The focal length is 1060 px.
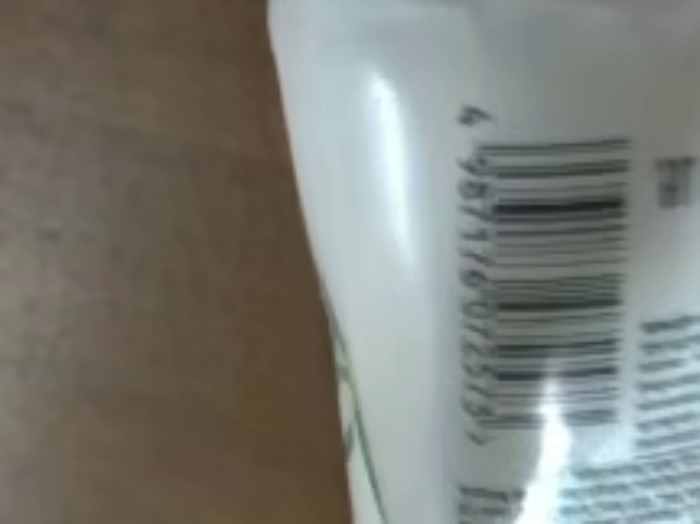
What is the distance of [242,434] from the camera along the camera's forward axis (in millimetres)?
175

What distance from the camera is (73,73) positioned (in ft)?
0.535

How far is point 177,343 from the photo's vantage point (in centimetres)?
17.4

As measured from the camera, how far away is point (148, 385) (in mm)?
180

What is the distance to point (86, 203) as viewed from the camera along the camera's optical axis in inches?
6.74

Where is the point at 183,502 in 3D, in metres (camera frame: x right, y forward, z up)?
(-0.030, 0.187, -0.044)

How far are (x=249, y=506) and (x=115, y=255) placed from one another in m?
0.049

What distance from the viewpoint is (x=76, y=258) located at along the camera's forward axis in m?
0.176

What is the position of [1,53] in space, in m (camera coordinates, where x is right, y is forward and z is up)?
(-0.056, 0.167, 0.033)

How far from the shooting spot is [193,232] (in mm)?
165

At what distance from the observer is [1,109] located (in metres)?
0.171

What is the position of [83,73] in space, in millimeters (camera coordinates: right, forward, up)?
(-41, 163, 29)

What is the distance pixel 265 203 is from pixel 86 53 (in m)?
0.036

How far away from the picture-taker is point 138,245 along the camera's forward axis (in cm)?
17.0
